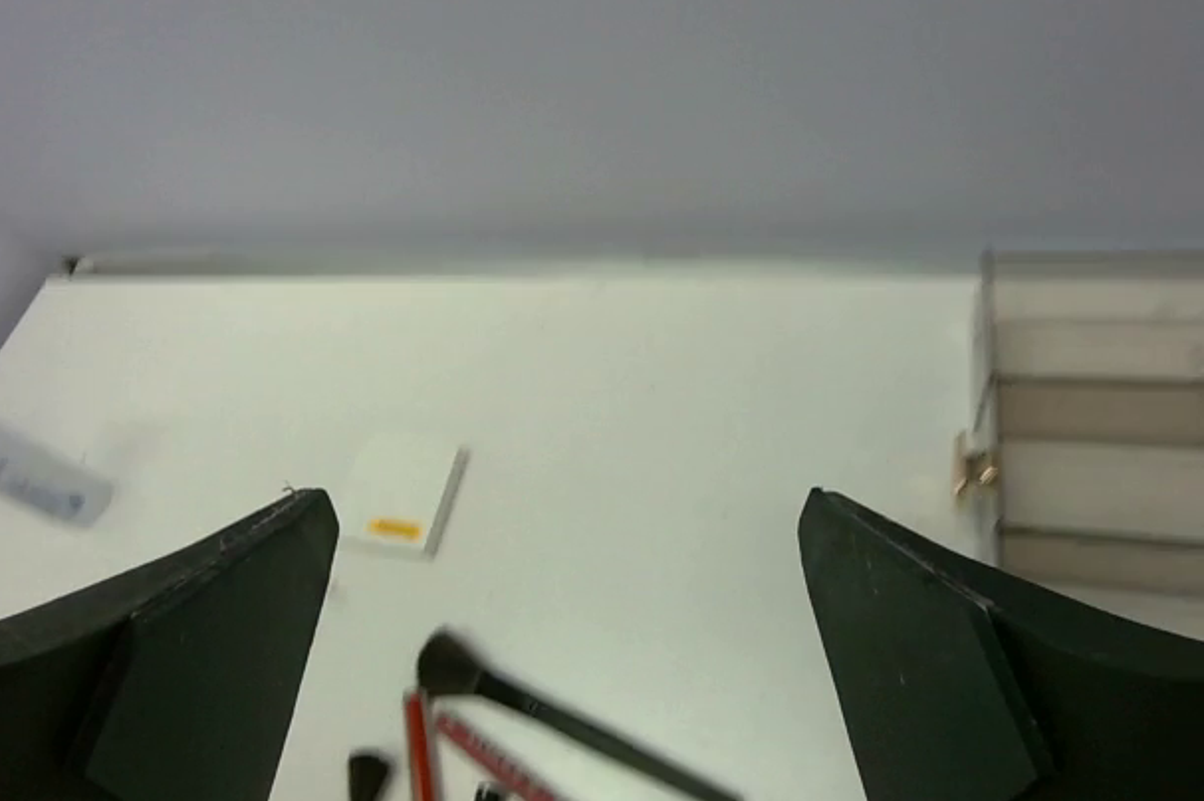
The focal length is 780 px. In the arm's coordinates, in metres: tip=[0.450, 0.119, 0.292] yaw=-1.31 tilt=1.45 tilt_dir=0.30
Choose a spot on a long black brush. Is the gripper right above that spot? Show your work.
Long black brush: at (570, 720)
Where the gripper would land: (739, 757)
Gap right in the image ≈ -0.085 m
Gap up in the image ≈ 0.021 m
Image right, in the arm's axes = (cos(yaw), sin(yaw)) = (cos(-1.31), sin(-1.31)) = (0.258, -0.966)
Image up, in the arm's axes = (-sin(yaw), cos(yaw)) = (0.966, 0.258)
Move = gap right * image right + gap up * image up = -0.085 * (0.258, -0.966) + 0.021 * (0.966, 0.258) = (-0.002, 0.088) m
Goal = tip + move = (0.450, 0.119) + (-0.002, 0.088) = (0.448, 0.207) m
Length of the move = sqrt((-0.002)^2 + 0.088^2) = 0.088 m
Lined up (within 0.02 m)? 0.088 >= 0.02, so no
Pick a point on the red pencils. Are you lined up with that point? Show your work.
Red pencils: at (415, 780)
Where the gripper would land: (739, 757)
Gap right in the image ≈ -0.170 m
Gap up in the image ≈ -0.005 m
Image right, in the arm's axes = (cos(yaw), sin(yaw)) = (cos(-1.31), sin(-1.31)) = (0.258, -0.966)
Image up, in the arm's axes = (-sin(yaw), cos(yaw)) = (0.966, 0.258)
Move = gap right * image right + gap up * image up = -0.170 * (0.258, -0.966) + (-0.005) * (0.966, 0.258) = (-0.049, 0.163) m
Goal = tip + move = (0.450, 0.119) + (-0.049, 0.163) = (0.401, 0.282) m
Length of the move = sqrt((-0.049)^2 + 0.163^2) = 0.170 m
Lined up (within 0.02 m)? 0.170 >= 0.02, so no
